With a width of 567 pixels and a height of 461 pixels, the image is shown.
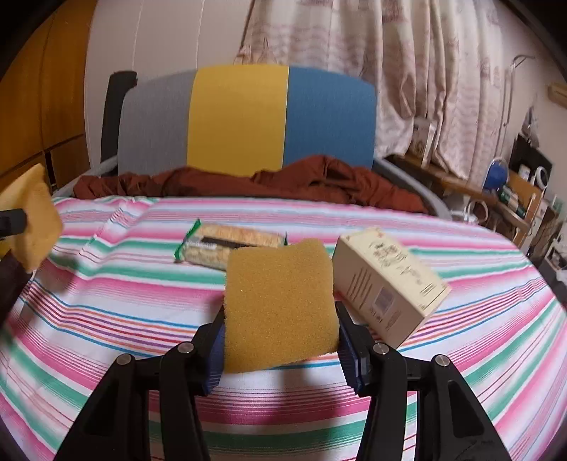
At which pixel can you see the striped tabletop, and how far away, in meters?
(142, 305), 0.151 meters

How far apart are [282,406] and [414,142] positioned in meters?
1.22

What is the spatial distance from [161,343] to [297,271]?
0.11 metres

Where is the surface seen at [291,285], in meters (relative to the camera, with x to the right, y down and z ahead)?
(0.004, 0.016, 0.095)

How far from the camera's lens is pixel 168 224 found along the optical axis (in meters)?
0.25

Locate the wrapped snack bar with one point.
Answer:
(230, 245)

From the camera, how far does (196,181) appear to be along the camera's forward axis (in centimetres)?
33.2

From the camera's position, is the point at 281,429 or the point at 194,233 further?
the point at 194,233

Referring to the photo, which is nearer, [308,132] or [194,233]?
[194,233]

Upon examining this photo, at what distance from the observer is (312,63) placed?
0.75m

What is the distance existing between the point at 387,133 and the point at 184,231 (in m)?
1.07

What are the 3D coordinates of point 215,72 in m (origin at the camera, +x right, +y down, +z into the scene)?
(-0.266, -0.699, 0.630)

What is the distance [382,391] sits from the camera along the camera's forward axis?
5.0cm

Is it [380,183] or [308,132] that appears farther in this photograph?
[308,132]

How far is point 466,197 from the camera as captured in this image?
70.5cm

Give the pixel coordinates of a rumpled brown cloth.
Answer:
(248, 181)

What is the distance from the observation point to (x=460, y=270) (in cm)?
22.9

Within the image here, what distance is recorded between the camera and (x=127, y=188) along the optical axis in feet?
1.26

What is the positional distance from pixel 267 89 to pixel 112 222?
2.386 ft

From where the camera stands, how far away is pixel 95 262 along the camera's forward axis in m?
0.19
